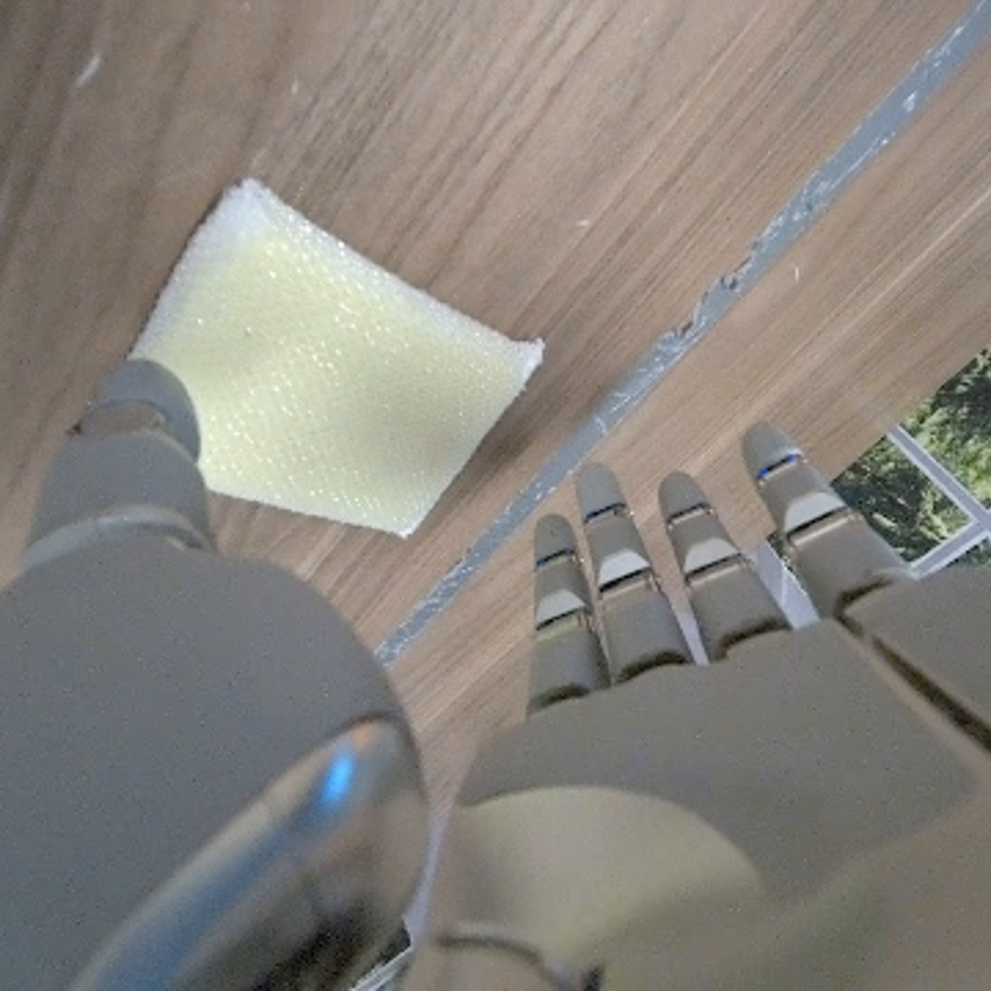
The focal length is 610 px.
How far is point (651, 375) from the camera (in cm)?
25.7
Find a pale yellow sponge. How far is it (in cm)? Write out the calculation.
Pixel: (353, 386)
Endpoints: (163, 294), (462, 464)
Apparent span = √((462 - 163)² + (464 - 294)²) = 344 px
Real span ≈ 10.5 cm
Distance from the camera = focal length · real span / apparent span = 610 · 10.5 / 344 = 18.6 cm
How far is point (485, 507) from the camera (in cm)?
26.6
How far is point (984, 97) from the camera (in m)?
0.23
